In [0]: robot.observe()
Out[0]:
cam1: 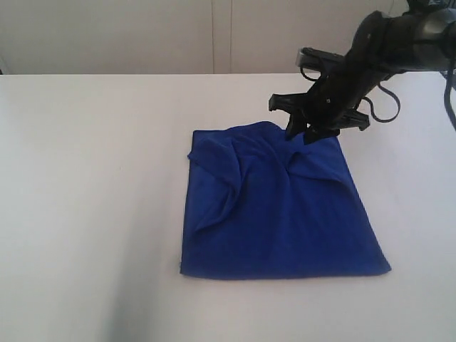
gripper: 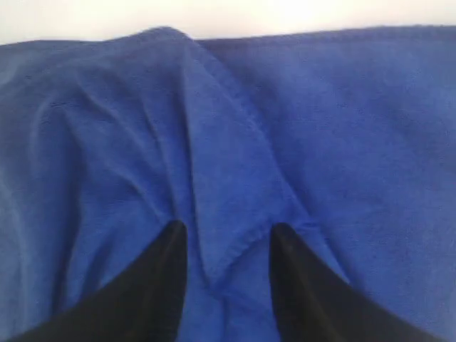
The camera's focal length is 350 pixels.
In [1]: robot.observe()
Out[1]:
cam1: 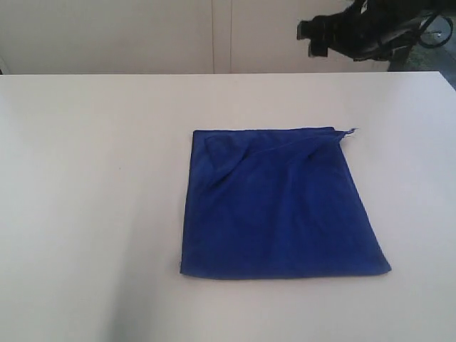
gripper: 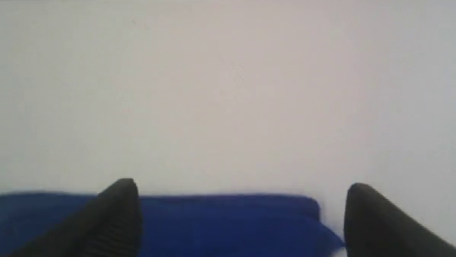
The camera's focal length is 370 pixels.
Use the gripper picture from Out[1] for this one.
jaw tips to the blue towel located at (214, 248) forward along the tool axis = 13.4 centimeters
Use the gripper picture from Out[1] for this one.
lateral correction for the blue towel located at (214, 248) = left
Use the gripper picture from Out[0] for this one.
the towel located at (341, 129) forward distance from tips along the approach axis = 5.9 centimeters
